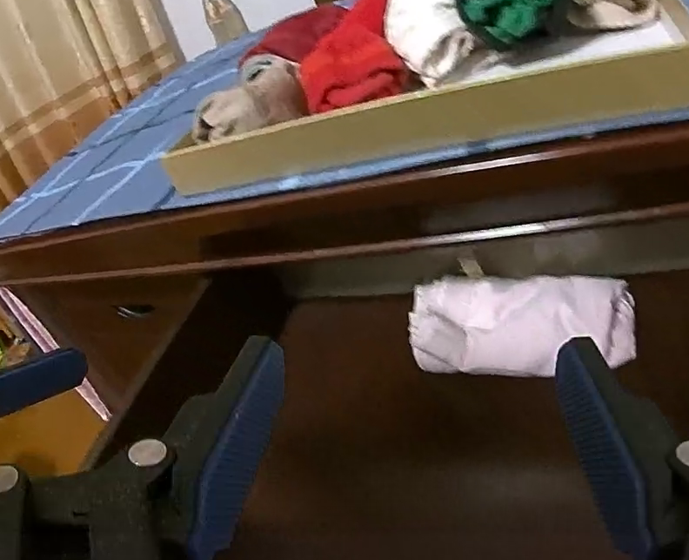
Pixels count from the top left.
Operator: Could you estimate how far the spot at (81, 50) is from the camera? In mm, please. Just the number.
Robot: 1326
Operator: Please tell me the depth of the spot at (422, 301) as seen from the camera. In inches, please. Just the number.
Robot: 14.1
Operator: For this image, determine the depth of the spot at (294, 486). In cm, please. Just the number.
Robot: 32.4
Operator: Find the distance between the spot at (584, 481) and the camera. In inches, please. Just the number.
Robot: 9.8
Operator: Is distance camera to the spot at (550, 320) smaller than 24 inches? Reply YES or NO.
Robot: YES
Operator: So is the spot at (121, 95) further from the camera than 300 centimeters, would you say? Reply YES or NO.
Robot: NO
